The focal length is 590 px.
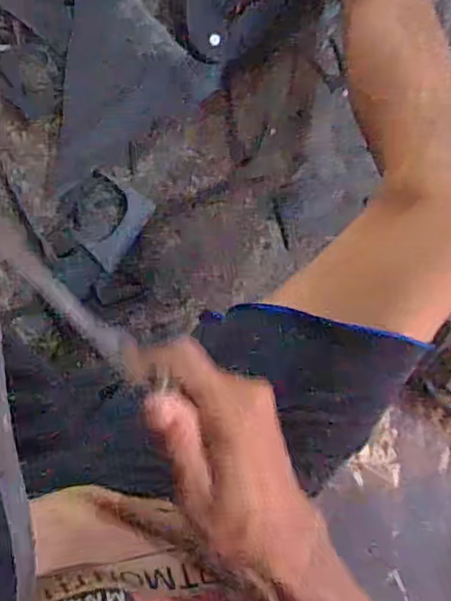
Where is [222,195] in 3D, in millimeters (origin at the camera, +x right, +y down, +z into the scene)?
(-7, -128, 694)

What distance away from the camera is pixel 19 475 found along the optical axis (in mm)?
258

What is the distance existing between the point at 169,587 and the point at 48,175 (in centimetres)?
44.3

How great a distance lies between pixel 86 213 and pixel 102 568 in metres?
0.394

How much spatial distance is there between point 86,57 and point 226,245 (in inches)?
10.57

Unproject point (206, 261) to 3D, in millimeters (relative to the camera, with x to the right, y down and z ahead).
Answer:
(-26, -49, 697)

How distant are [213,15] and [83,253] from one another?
302 millimetres

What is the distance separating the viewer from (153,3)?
620 millimetres

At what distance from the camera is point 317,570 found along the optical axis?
388 mm

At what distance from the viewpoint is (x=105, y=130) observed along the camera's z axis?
643 millimetres

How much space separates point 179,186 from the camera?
2.236ft

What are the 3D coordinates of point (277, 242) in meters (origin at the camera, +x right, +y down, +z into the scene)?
(0.057, -0.072, 0.699)

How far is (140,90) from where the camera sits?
639mm

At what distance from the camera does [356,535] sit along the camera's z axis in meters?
0.771

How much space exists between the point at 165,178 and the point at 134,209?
0.051m

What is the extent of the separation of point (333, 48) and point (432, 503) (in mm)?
565

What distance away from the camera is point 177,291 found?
2.269 ft

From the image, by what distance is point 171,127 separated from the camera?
2.175 feet
